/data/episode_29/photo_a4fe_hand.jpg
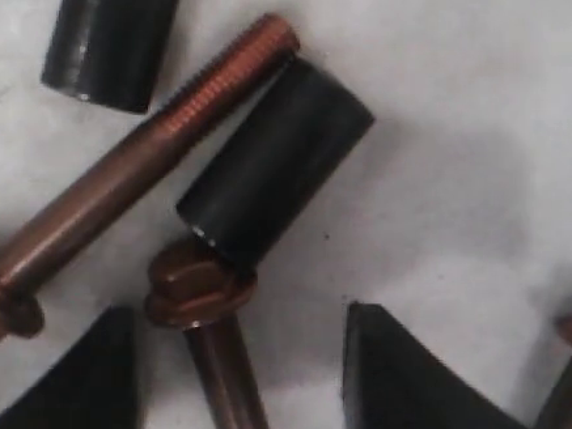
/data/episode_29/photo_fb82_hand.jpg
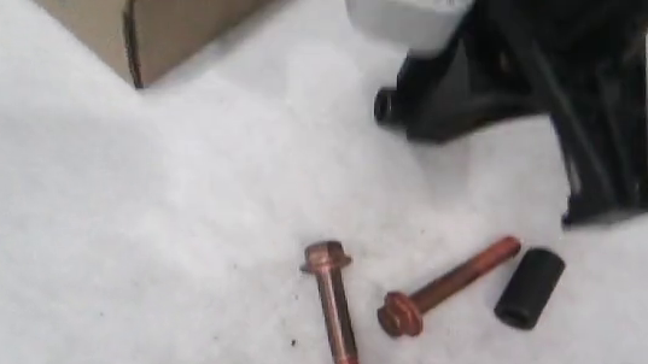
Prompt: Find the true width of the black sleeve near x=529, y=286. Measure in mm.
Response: 17 mm

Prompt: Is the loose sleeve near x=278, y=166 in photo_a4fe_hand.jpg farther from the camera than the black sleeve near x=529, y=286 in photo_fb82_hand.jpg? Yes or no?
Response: no

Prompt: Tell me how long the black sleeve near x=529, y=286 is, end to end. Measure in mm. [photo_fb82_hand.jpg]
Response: 33 mm

